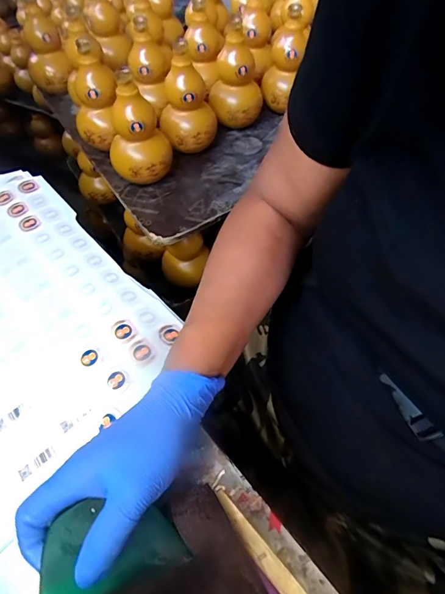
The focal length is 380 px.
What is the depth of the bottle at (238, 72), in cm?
71.5
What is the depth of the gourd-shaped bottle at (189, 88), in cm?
66.9
